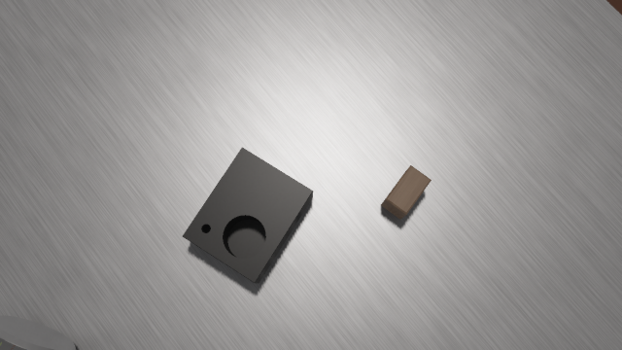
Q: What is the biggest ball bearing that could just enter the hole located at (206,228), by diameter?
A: approximately 0.4 in
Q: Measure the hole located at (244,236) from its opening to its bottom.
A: approximately 1.4 in
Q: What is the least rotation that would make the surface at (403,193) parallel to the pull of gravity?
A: approximately 90 degrees
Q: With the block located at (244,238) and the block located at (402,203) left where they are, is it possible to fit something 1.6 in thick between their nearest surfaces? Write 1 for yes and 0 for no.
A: 1
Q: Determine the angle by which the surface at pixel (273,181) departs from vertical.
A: approximately 90 degrees
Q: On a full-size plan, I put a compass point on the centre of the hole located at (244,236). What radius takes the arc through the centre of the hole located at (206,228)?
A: approximately 1.5 in
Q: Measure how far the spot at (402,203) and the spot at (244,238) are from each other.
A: approximately 6.6 in
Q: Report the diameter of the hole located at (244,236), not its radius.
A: approximately 1.7 in
